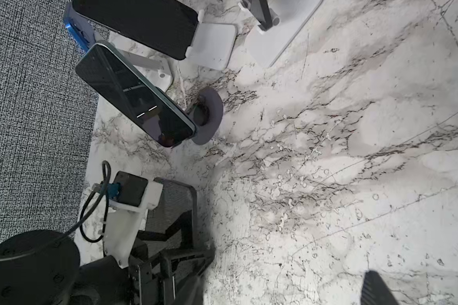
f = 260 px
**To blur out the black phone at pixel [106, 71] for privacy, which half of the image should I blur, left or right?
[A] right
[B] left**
[B]

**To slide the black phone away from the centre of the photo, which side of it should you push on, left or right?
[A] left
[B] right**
[B]

